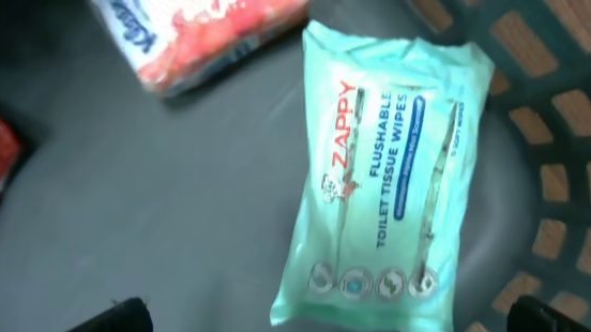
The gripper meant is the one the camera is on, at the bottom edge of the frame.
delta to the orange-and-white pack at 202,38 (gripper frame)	4.7 centimeters left, 6.8 centimeters up, 6.9 centimeters forward
